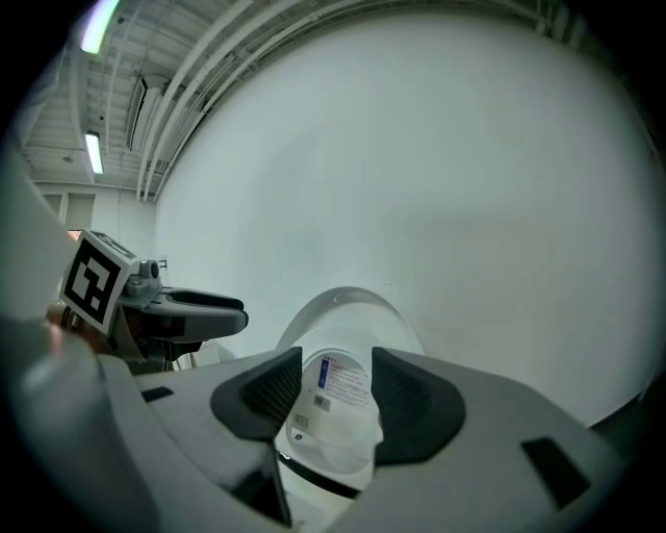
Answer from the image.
Which of the spot at (211,310) and the printed label @ (343,380) is at the greater distance from the camera? The printed label @ (343,380)
Which of the spot at (287,216) and the spot at (457,194) is at the greater distance from the camera? The spot at (287,216)
Which of the spot at (430,254) and the spot at (293,259) is at the greater distance from the camera? The spot at (293,259)
Does the gap between the lens and the spot at (322,142) exceed 80 centimetres? (Y/N) N
Work out how far the spot at (299,204) is from the camera's viewpoint. 45.1 centimetres
